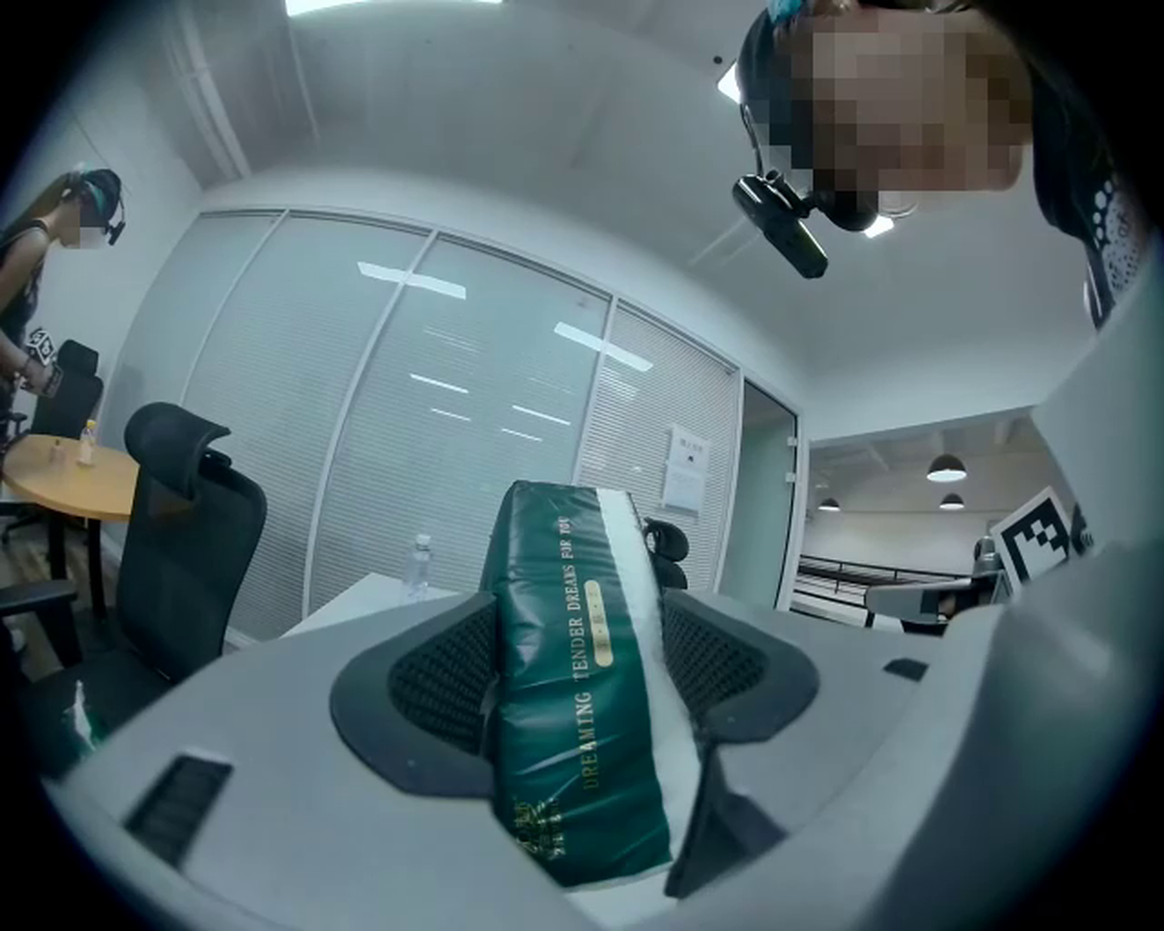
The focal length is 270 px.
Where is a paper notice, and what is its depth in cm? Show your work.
Pixel: (686, 477)
Edge pixels: (681, 509), (691, 433)
Apparent size = √((691 - 681)² + (509 - 433)²) = 77 px
Physical size ≈ 46.1 cm
Distance from the camera = focal length × physical size / apparent size = 270 × 46.1 / 77 = 161.6 cm
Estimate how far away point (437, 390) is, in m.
1.137
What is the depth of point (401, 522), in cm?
104.3
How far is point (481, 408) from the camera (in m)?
1.199
